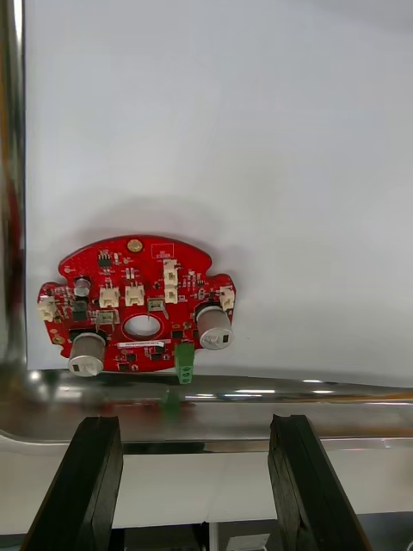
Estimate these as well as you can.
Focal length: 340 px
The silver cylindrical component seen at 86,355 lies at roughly 155 mm from the camera.
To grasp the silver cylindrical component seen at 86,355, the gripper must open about 15 mm.
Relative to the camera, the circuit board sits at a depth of 150 mm.
